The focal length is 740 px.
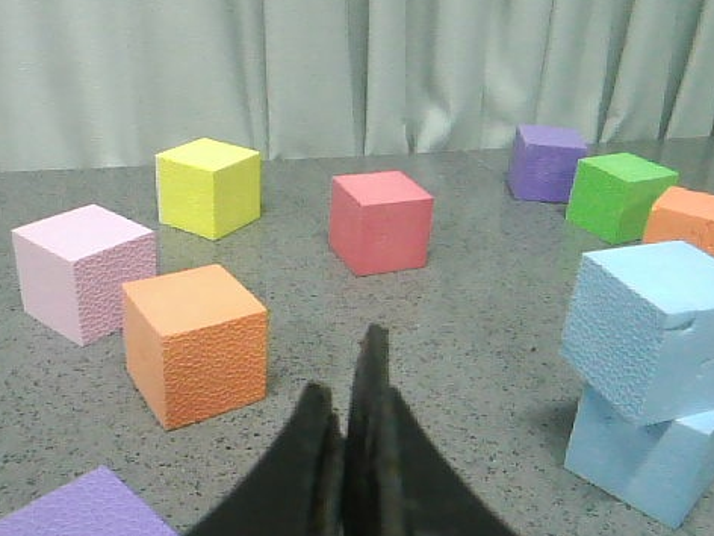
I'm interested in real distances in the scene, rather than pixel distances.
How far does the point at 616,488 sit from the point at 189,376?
223 mm

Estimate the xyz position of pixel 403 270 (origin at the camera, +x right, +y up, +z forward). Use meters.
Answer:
(0.036, -0.002, 0.578)

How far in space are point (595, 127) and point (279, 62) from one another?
417 millimetres

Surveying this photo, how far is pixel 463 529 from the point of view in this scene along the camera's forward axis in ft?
0.25

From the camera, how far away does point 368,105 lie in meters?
0.80

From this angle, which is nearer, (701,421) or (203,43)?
(701,421)

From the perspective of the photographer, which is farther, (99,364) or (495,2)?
(495,2)

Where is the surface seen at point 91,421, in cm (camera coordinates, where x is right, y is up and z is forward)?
(-14.1, -8.2, 39.7)

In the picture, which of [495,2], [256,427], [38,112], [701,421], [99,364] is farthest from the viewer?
[495,2]

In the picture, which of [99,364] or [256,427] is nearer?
[256,427]

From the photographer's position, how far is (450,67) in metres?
0.81

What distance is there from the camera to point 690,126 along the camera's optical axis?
968 millimetres

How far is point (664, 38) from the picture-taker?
0.89 m

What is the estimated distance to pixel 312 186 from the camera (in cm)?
72.4

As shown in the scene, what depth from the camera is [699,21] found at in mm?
894

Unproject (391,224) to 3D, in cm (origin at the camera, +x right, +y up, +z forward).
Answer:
(2.5, 3.2, 55.3)

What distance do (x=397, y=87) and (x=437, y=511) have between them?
2.460 ft

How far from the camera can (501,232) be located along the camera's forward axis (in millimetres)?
661

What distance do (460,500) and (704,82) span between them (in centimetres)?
99.1

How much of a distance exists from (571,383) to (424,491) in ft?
1.31

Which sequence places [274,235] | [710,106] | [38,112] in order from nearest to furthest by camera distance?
1. [274,235]
2. [38,112]
3. [710,106]

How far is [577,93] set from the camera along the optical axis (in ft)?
2.95

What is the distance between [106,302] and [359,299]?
0.568 feet
